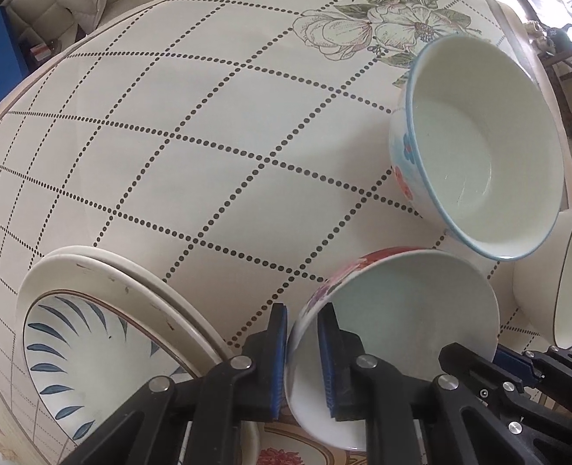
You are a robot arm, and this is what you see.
Q: Estimate the distance from the camera to the floral bowl located at [406, 311]. Give it in m.
A: 0.139
Q: Report the depth value at the surface at [123, 118]. Give it in m.
A: 0.146
Q: How much distance separates the camera from the tablecloth located at [193, 128] (m)?
A: 0.148
Q: Tell me if the surface at [475, 123] is beyond 0.34 metres from the camera. Return a boolean.
A: False
Q: How much distance separates the camera from the surface at [413, 330] (m)?
A: 0.140
Q: I want to know how far the surface at [311, 147] is from the surface at [474, 164]. Give it in m.
A: 0.118
